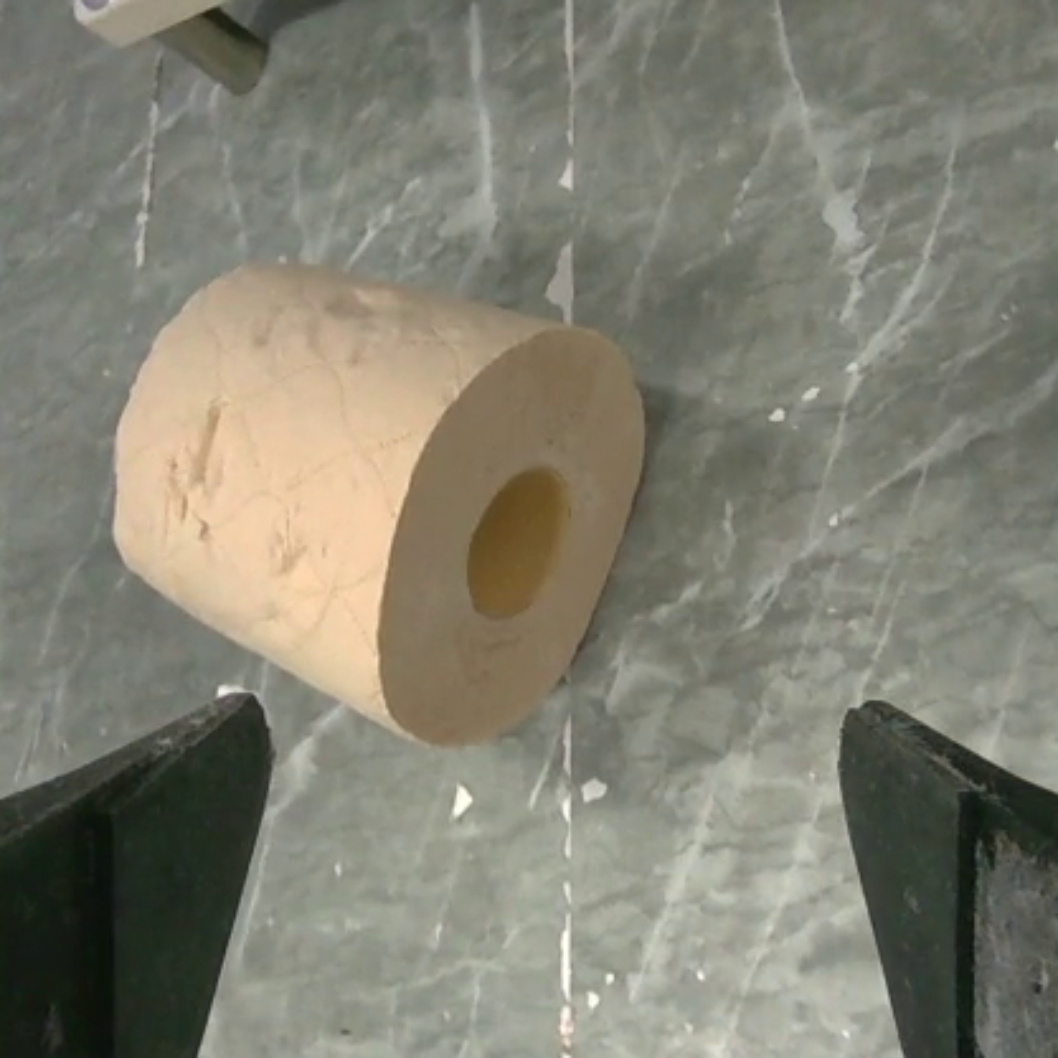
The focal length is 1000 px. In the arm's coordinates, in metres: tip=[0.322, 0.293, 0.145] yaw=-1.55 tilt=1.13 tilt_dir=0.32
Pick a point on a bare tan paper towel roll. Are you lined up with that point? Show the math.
Bare tan paper towel roll: pixel (379, 480)
Going straight down, the gripper lands at: (849, 735)
Gap right in the image ≈ -0.072 m
Gap up in the image ≈ 0.055 m
Image right, in the arm's axes = (cos(yaw), sin(yaw)) = (cos(-1.55), sin(-1.55)) = (0.021, -1.000)
Image up, in the arm's axes = (-sin(yaw), cos(yaw)) = (1.000, 0.021)
Move = gap right * image right + gap up * image up = -0.072 * (0.021, -1.000) + 0.055 * (1.000, 0.021) = (0.053, 0.073) m
New position = tip + move = (0.322, 0.293) + (0.053, 0.073) = (0.375, 0.366) m
Length of the move = sqrt(0.053^2 + 0.073^2) = 0.090 m
Lined up (within 0.02 m)? 0.090 >= 0.02, so no
